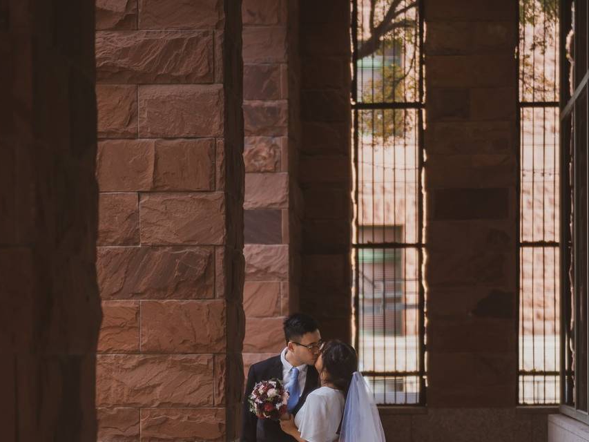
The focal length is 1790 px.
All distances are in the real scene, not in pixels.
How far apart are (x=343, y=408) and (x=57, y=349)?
5911 millimetres

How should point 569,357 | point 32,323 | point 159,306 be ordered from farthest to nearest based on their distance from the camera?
point 569,357
point 159,306
point 32,323

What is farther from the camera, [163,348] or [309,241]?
[309,241]

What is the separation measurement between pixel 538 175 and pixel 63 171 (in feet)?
47.2

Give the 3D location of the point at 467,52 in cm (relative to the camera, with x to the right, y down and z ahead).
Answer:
(169, -164, 1749)

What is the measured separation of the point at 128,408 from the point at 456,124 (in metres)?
9.25

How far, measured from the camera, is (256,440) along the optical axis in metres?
10.1

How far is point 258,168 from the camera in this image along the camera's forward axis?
1449cm

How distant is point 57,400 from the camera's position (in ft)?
11.5

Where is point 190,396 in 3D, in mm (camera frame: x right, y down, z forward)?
(-501, 849, 8662)

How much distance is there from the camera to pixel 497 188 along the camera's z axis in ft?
56.9

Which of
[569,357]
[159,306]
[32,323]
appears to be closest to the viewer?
[32,323]

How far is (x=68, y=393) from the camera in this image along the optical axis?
366cm

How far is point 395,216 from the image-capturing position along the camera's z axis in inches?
706

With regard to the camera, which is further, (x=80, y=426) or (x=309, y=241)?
(x=309, y=241)

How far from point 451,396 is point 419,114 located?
2.81 m

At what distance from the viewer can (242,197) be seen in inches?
377

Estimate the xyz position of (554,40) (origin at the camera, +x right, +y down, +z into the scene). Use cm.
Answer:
(258, -179, 1774)

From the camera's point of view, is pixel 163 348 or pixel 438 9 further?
pixel 438 9

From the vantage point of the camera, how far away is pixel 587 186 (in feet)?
45.2

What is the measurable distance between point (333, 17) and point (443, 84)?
126 cm

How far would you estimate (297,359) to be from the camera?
404 inches

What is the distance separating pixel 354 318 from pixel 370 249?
0.70m
